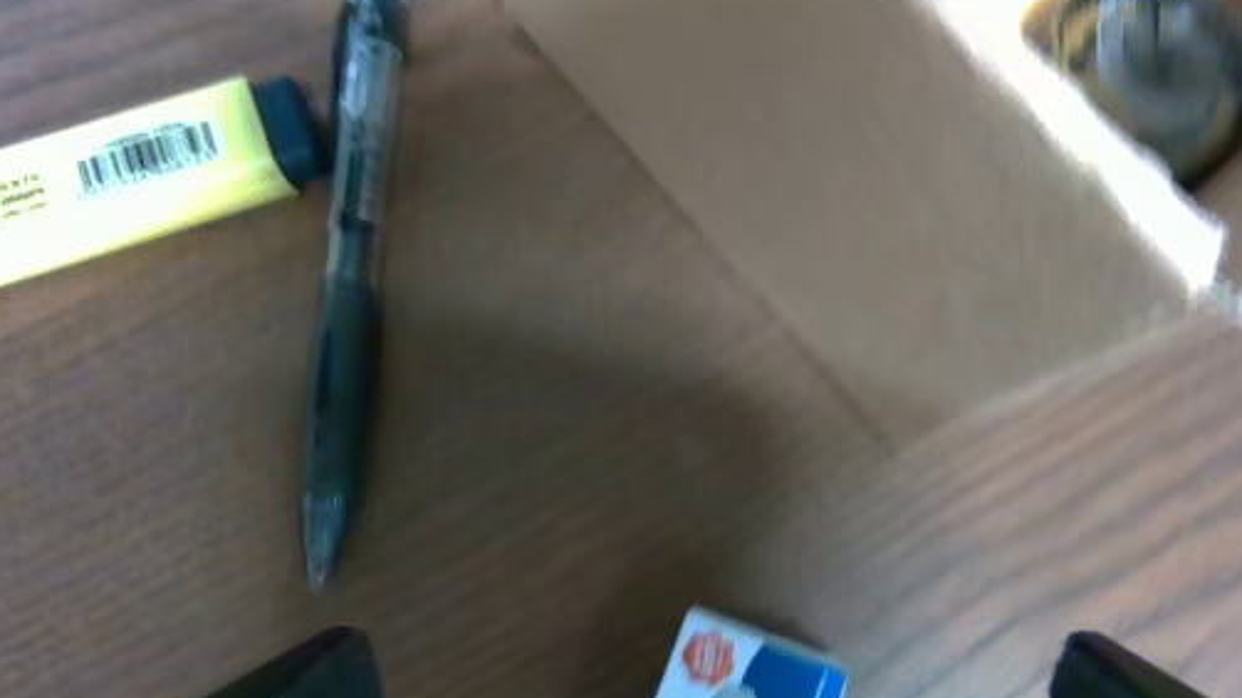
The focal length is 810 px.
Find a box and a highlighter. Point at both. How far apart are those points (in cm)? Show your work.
Box: pixel (748, 686), depth: about 13.9 cm
Highlighter: pixel (72, 194), depth: about 15.3 cm
Difference in the image plane: about 15.7 cm
Depth difference = 15.3 - 13.9 = 1.4 cm
Distance = sqrt(difference in the image plane^2 + depth difference^2) = sqrt(15.7^2 + 1.4^2) = 15.8 cm
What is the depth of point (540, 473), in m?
0.160
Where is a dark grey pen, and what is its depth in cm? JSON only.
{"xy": [369, 40], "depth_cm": 17.2}
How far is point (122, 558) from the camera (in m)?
0.151
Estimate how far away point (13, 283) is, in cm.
16.3
